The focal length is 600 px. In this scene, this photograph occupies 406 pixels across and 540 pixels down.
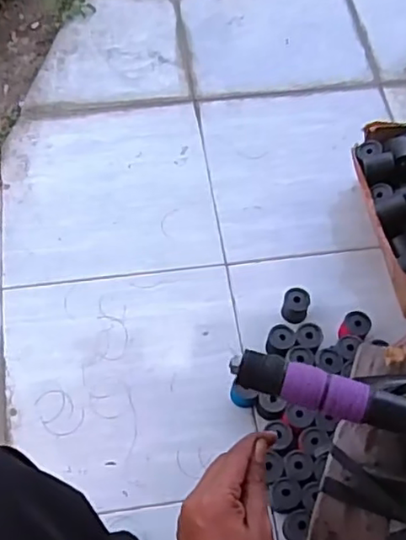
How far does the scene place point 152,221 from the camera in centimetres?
111.7

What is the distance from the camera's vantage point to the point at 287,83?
130.9 centimetres

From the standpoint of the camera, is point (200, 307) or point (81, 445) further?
point (200, 307)

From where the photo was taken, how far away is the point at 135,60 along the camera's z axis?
133.2cm

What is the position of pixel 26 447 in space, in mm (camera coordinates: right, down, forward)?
(-273, 274, 905)

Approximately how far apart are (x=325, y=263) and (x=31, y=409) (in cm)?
59.0

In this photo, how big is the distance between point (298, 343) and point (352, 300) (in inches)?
8.13

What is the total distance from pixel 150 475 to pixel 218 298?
327mm

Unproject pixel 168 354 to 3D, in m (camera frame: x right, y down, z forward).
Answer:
(-0.057, 0.143, 0.995)

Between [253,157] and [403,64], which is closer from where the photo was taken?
[253,157]

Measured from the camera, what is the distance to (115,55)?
4.385ft

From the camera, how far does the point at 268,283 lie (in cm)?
108.8

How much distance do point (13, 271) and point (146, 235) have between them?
245 millimetres

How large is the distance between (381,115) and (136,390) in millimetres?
780

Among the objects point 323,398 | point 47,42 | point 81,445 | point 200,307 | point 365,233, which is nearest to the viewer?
point 323,398

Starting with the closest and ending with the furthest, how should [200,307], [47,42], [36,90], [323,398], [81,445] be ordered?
[323,398] < [81,445] < [200,307] < [36,90] < [47,42]

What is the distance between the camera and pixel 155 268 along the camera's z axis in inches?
42.38

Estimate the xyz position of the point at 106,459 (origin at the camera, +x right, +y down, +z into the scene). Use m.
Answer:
(-0.150, 0.295, 0.907)

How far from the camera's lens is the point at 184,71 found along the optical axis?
4.351ft

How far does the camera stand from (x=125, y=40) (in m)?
1.365

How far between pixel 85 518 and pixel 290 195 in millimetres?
842

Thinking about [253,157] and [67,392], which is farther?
[253,157]

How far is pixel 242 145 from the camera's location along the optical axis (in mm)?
1217
